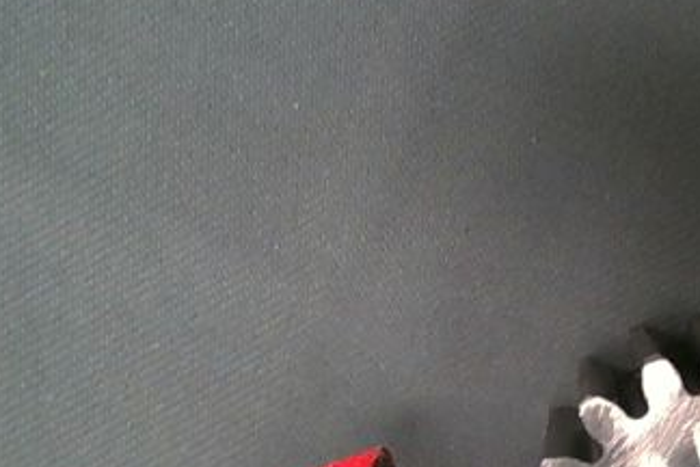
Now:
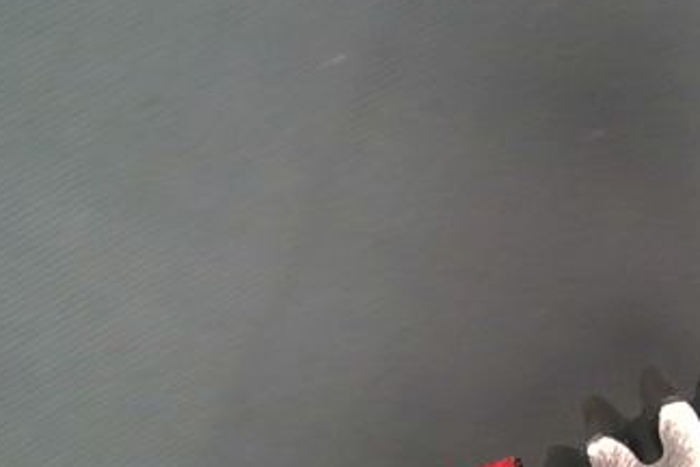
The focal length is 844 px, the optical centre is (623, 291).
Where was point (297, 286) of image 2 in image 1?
[407, 221]
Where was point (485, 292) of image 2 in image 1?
[643, 238]
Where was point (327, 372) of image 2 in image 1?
[440, 333]
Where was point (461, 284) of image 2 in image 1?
[613, 226]
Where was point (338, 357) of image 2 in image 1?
[455, 314]
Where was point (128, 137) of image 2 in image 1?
[208, 24]
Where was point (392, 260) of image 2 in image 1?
[527, 192]
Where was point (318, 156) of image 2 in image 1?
[440, 55]
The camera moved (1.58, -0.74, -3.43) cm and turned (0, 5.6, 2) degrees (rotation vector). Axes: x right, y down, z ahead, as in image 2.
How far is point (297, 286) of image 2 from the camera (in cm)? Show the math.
Match in image 1: (407, 221)
Lens distortion: small
Without the rotation = (407, 221) rotated by (0, -5.6, -2) degrees = (314, 228)
Shift in y = 228 - 286 = -58 px
Pixels from centre = 228 - 291 = -63 px
Depth = (focal length * move down - pixels from centre * move ahead) / shift = (844 * (-0.74) - (-63) * (-3.43)) / (-58) = (-624.56 - 216.09) / (-58) = -840.65 / (-58) = 14.5 cm
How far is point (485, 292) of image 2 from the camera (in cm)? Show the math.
Match in image 1: (643, 238)
Lens distortion: small
Without the rotation = (643, 238) rotated by (0, -5.6, -2) degrees = (559, 239)
Shift in x = 559 - 485 = 74 px
Pixels from centre = 559 - 623 = -64 px
Depth = (focal length * move right - pixels from centre * move ahead) / shift = (844 * 1.58 - (-64) * (-3.43)) / 74 = (1333.52 - 219.52) / 74 = 1114 / 74 = 15.1 cm
